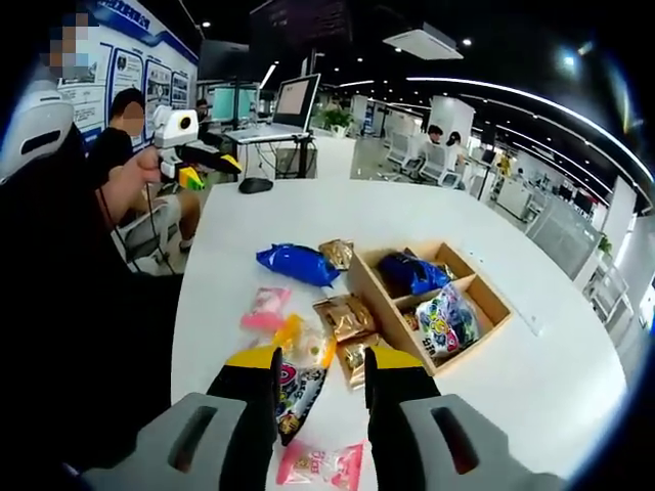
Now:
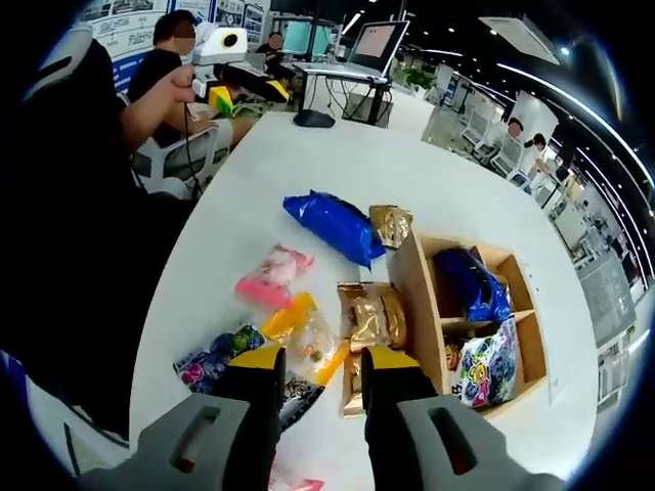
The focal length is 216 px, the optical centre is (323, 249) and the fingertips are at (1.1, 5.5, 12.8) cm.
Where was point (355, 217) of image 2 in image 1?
[310, 254]
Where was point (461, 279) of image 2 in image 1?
[400, 272]
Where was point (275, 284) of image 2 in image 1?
[269, 313]
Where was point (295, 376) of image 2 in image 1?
[304, 368]
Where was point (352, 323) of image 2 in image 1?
[332, 324]
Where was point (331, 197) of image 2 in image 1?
[288, 245]
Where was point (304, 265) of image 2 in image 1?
[285, 295]
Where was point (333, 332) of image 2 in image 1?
[321, 333]
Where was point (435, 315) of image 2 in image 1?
[389, 300]
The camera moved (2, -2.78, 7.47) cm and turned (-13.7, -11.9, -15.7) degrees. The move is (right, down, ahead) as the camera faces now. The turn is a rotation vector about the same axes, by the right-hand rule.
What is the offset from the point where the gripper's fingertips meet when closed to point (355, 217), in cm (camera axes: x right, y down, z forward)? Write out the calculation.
Same point in image 1: (310, 254)
Lens distortion: small
Corrected for the turn = (310, 254) rotated by (13.7, 11.9, 15.7) degrees = (361, 204)
Shift in y = 204 − 217 = -13 px
Pixels from centre = 204 − 249 = -45 px
Depth = (focal length × move down − pixels from centre × move ahead) / shift = (216 × (-2.78) − (-45) × 7.47) / (-13) = (-600.48 − (-336.15)) / (-13) = -264.33 / (-13) = 20.3 cm
Right of the camera = (x − centre x) × depth / focal length = (355 − 323) × 20.3 / 216 = 3.0 cm
Down from the camera = (y − centre y) × depth / focal length = (217 − 249) × 20.3 / 216 = -3.0 cm
From the fingertips = (right, down, depth) − fingertips = (3.0, -3.0, 20.3) − (1.1, 5.5, 12.8) = (1.9, -8.5, 7.5) cm
Is that point where the fingertips would close? no
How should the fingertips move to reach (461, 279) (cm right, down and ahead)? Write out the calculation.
Same point in image 1: (400, 272)
Lens distortion: too large to triangulate
Depth ≈ 18.0 cm
Right of the camera ≈ 13.5 cm
Down from the camera ≈ 3.0 cm
From the fingertips = (right, down, depth) − fingertips = (13.5, 3.0, 18.0) − (1.1, 5.5, 12.8) = (12.4, -2.5, 5.2) cm
Is that point where the fingertips would close? no
